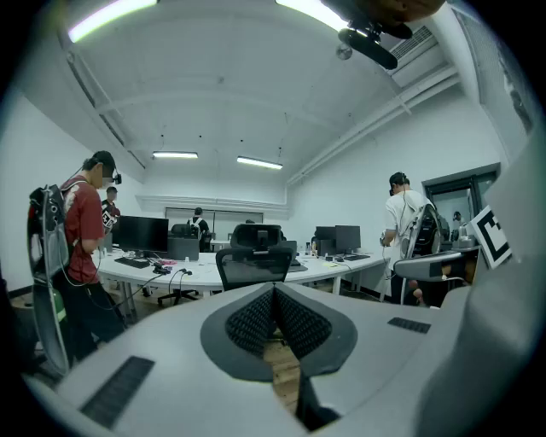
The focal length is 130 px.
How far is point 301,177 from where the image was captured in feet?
13.36

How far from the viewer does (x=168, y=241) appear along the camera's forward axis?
116.4 centimetres

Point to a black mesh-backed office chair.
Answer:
(253, 255)

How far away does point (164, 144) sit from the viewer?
8.931ft

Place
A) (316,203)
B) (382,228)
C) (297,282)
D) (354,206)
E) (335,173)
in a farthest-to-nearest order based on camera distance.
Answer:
(316,203)
(335,173)
(354,206)
(382,228)
(297,282)

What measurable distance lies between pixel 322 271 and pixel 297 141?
3171 mm

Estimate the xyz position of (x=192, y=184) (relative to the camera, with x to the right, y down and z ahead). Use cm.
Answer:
(-253.1, -112.7, 368.4)

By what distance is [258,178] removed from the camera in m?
4.29

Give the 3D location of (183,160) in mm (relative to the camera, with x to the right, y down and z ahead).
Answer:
(-2849, -1953, 3507)

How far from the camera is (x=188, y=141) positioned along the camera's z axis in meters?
2.81

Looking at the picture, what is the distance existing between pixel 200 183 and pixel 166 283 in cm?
380.3

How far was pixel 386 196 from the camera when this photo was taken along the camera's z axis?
1671 mm

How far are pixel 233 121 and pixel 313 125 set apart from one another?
1.78m

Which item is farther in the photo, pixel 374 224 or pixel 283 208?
pixel 283 208

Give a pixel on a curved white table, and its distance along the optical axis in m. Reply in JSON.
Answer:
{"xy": [197, 271], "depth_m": 0.958}

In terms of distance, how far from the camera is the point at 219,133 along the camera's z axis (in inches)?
106.84

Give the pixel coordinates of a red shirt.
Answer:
(84, 213)

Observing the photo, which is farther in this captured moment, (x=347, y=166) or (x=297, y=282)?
(x=347, y=166)

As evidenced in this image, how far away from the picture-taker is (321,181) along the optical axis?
3.21 m

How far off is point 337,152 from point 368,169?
2.681 ft
